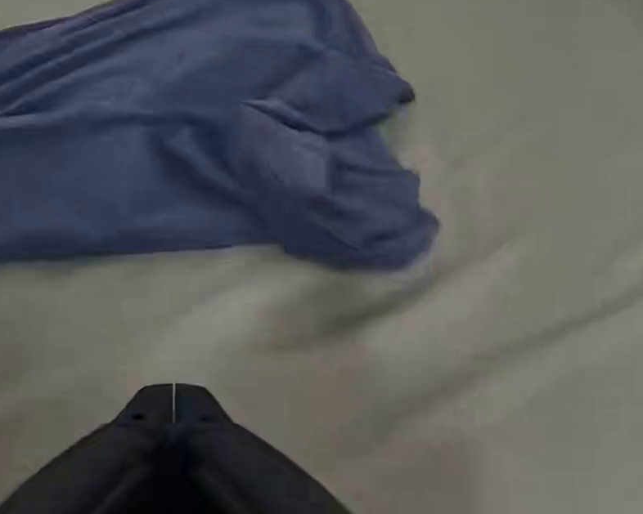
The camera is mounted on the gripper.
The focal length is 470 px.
- Can you see whether the point at (440, 490) or the point at (269, 281) is farther from the camera?
- The point at (269, 281)
- From this vantage point, how far off is the point at (342, 91)?
- 310 millimeters
- Range to the point at (446, 413)?
- 200 millimeters
